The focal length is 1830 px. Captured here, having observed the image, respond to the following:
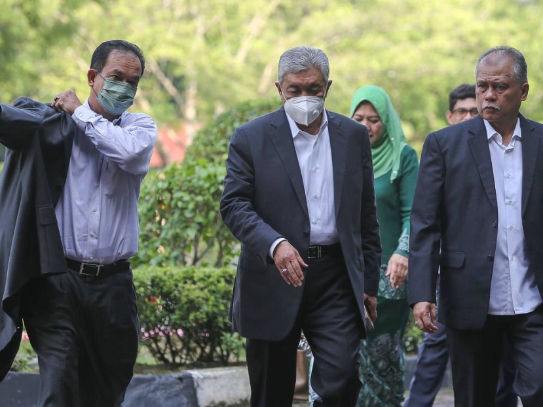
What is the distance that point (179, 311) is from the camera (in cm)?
1371

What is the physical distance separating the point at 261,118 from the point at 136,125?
1.97 feet

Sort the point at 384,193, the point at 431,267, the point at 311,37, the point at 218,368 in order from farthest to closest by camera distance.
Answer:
1. the point at 311,37
2. the point at 218,368
3. the point at 384,193
4. the point at 431,267

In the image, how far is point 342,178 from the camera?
8600mm

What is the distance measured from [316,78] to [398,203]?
3.15m

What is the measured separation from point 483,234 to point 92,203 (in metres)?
1.83

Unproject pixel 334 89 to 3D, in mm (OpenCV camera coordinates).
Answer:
(1469, -2670, 42686)

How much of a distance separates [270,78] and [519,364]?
114 ft

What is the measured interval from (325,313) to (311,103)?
0.98m

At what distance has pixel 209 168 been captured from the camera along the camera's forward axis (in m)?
14.8

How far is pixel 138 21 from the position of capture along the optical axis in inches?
1564

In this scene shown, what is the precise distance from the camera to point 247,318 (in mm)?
8536

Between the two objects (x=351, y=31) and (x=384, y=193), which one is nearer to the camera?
(x=384, y=193)

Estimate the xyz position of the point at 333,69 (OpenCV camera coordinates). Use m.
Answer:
(1.44, -3.16, 42.87)

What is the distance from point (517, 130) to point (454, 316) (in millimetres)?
967

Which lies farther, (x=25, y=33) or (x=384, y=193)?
(x=25, y=33)

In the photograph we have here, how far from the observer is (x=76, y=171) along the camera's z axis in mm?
8585

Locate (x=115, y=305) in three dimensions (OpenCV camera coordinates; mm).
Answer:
(-739, 483, 8664)

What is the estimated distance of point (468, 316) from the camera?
27.3 ft

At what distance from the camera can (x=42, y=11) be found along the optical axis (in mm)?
27928

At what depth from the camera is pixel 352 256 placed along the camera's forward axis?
8.50m

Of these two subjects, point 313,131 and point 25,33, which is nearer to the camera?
point 313,131

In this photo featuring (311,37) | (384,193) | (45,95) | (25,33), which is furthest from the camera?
(311,37)
